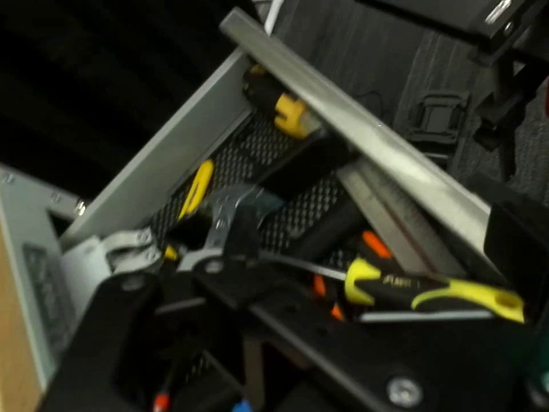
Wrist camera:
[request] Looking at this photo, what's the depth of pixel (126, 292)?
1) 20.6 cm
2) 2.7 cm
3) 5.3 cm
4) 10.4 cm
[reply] 4) 10.4 cm
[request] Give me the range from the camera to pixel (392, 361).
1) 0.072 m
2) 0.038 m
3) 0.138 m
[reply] 1) 0.072 m
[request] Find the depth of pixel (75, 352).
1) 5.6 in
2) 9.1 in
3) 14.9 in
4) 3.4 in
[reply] 4) 3.4 in
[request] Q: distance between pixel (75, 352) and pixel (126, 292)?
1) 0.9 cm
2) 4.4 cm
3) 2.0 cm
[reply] 3) 2.0 cm
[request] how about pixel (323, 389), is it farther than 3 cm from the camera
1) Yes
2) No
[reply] 1) Yes
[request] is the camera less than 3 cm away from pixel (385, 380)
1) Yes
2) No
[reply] 2) No
